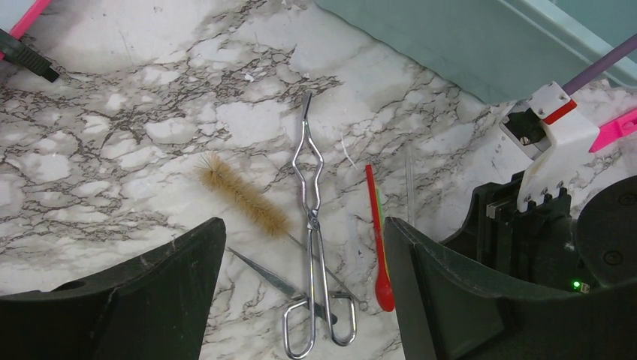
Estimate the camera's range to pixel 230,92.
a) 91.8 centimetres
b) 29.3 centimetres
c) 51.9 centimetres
b) 29.3 centimetres
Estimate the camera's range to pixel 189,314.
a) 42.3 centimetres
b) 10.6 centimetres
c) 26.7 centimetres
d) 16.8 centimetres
b) 10.6 centimetres
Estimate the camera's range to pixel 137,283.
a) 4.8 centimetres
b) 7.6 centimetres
b) 7.6 centimetres
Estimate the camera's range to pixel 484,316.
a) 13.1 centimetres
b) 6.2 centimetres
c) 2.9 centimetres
b) 6.2 centimetres
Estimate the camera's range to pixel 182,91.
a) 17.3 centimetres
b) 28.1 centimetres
b) 28.1 centimetres
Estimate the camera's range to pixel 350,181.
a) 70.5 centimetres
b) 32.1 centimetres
b) 32.1 centimetres
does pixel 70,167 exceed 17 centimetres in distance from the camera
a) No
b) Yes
b) Yes
